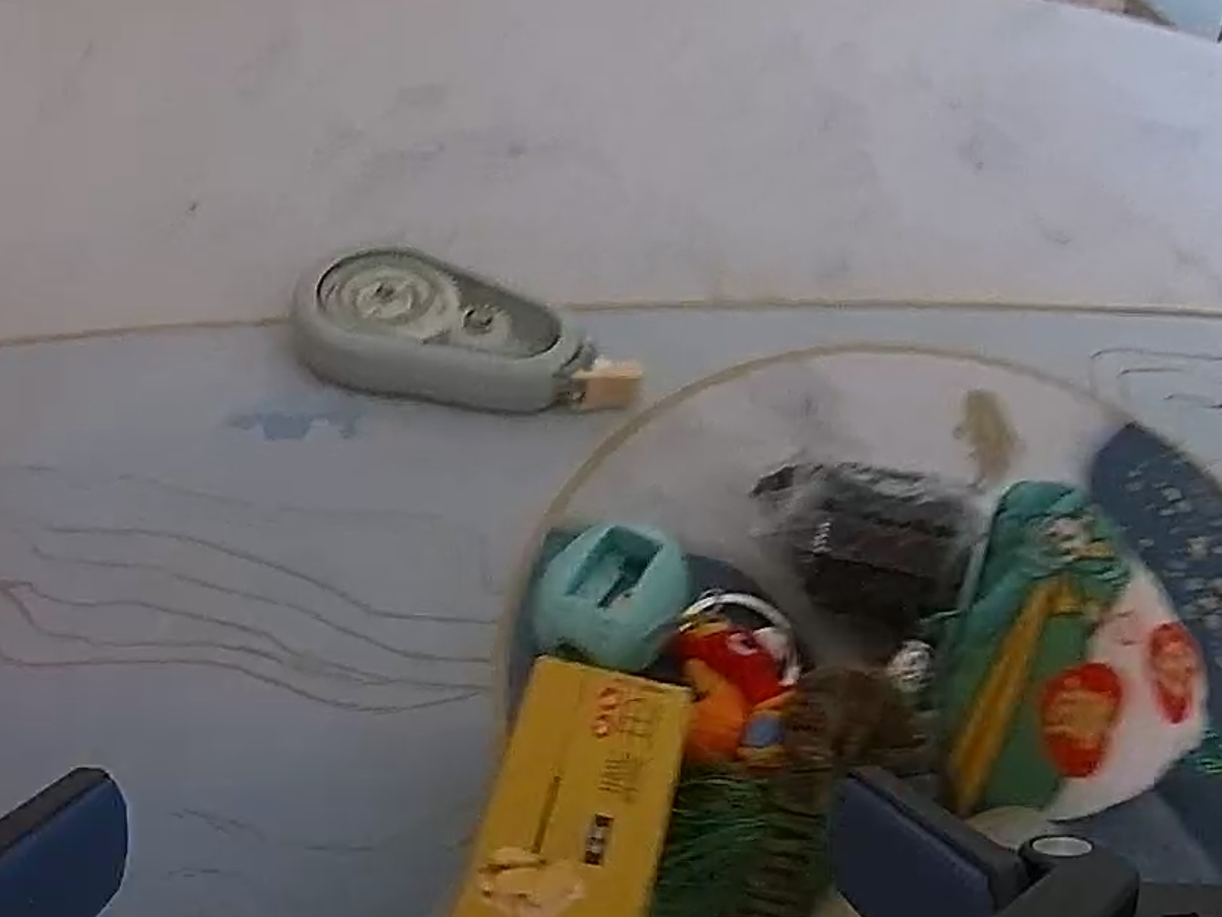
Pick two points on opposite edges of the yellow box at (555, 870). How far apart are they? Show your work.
Real size: about 3.0 cm
Endpoints: (474, 850), (649, 894)
Apparent size = sqrt((649 - 474)^2 + (894 - 850)^2) = 180 px
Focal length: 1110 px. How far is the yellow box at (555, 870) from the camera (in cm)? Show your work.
Distance = focal length * real size / apparent size = 1110 * 3.0 / 180 = 18.5 cm
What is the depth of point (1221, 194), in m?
0.40
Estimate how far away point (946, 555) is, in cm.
22.4
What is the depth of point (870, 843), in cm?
11.8
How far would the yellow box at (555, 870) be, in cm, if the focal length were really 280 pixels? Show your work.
Distance = focal length * real size / apparent size = 280 * 3.0 / 180 = 4.7 cm
